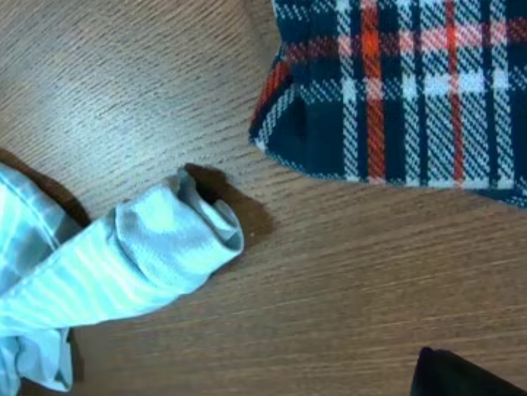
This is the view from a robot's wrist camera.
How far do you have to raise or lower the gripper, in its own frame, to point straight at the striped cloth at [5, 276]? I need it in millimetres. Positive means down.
70
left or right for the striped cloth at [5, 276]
left
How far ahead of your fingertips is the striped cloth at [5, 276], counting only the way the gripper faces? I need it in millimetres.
135
